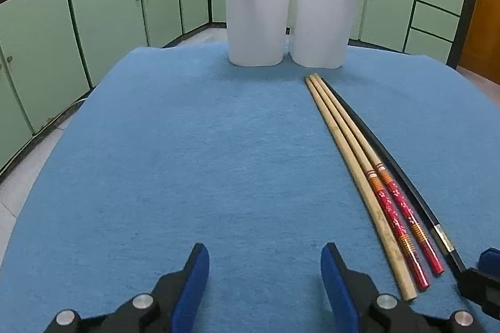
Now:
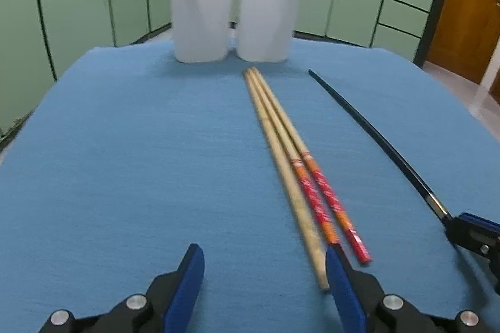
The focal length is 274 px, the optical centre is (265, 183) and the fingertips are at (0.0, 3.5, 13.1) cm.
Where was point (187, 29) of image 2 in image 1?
[243, 32]
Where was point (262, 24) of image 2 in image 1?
[318, 29]
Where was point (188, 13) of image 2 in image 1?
[245, 16]
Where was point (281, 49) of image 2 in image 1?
[339, 56]
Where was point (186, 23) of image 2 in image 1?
[243, 26]
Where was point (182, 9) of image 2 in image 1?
[238, 12]
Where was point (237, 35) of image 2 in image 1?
[292, 40]
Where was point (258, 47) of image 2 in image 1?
[315, 52]
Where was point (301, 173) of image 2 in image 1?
[376, 184]
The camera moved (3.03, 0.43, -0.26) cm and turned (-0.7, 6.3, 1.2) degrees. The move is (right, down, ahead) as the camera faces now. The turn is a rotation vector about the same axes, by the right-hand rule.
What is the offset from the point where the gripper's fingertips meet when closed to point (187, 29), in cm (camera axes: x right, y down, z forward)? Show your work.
Same point in image 1: (243, 32)
Lens distortion: too large to triangulate
Estimated depth ≈ 25.5 cm
Right of the camera ≈ -8.5 cm
Down from the camera ≈ -16.9 cm
From the fingertips = (right, down, depth) − fingertips = (-8.5, -16.9, 25.5) − (0.0, 3.5, 13.1) = (-8.5, -20.4, 12.4) cm
Between the fingers? no
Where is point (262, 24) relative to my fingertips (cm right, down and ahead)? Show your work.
Same point in image 1: (318, 29)
Lens distortion: too large to triangulate
Estimated depth ≈ 26.8 cm
Right of the camera ≈ -0.4 cm
Down from the camera ≈ -17.8 cm
From the fingertips = (right, down, depth) − fingertips = (-0.4, -17.8, 26.8) − (0.0, 3.5, 13.1) = (-0.4, -21.3, 13.7) cm
Between the fingers? no
